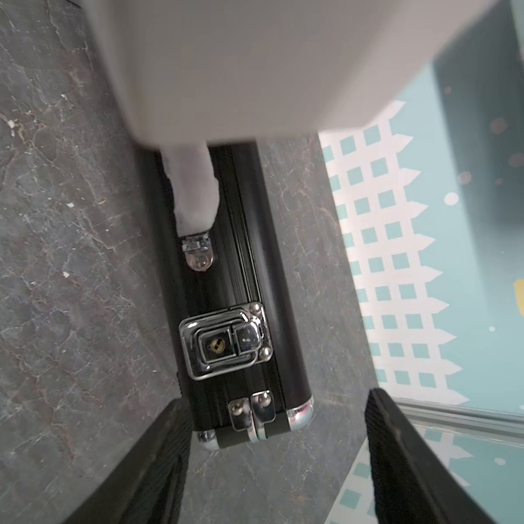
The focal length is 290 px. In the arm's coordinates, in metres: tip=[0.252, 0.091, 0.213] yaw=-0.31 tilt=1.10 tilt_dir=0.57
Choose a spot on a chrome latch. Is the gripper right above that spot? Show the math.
Chrome latch: pixel (225, 339)
Going straight down, the gripper lands at: (61, 378)
Error right in the picture ≈ 0.017 m
Error up in the picture ≈ 0.024 m
Picture right, in the arm's axes = (cos(yaw), sin(yaw)) = (cos(-0.31), sin(-0.31)) = (0.952, -0.305)
Picture up, in the arm's axes = (-sin(yaw), cos(yaw)) = (0.305, 0.952)
Move = error right × picture right + error up × picture up = 0.017 × (0.952, -0.305) + 0.024 × (0.305, 0.952) = (0.024, 0.018) m
Goal = tip + move = (0.252, 0.091) + (0.024, 0.018) = (0.276, 0.109) m
Length of the move = √(0.024² + 0.018²) = 0.030 m
Lined up (within 0.02 m)? 0.030 ≥ 0.02, so no
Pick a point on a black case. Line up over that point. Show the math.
Black case: pixel (243, 279)
Going straight down, the gripper lands at: (61, 378)
Error right in the picture ≈ 0.020 m
Error up in the picture ≈ 0.052 m
Picture right, in the arm's axes = (cos(yaw), sin(yaw)) = (cos(-0.31), sin(-0.31)) = (0.952, -0.305)
Picture up, in the arm's axes = (-sin(yaw), cos(yaw)) = (0.305, 0.952)
Move = error right × picture right + error up × picture up = 0.020 × (0.952, -0.305) + 0.052 × (0.305, 0.952) = (0.035, 0.043) m
Goal = tip + move = (0.252, 0.091) + (0.035, 0.043) = (0.287, 0.134) m
Length of the move = √(0.035² + 0.043²) = 0.055 m
Lined up before moving (within 0.02 m)? 0.055 ≥ 0.02, so no
